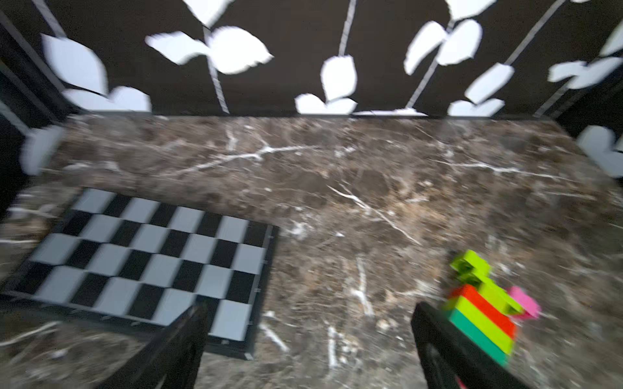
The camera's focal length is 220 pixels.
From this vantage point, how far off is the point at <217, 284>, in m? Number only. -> 0.255
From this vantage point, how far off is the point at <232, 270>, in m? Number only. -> 0.265
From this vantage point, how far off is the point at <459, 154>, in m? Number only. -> 0.466
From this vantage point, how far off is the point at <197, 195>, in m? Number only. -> 0.346
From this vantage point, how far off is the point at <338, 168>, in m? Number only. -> 0.408
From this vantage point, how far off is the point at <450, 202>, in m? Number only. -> 0.396
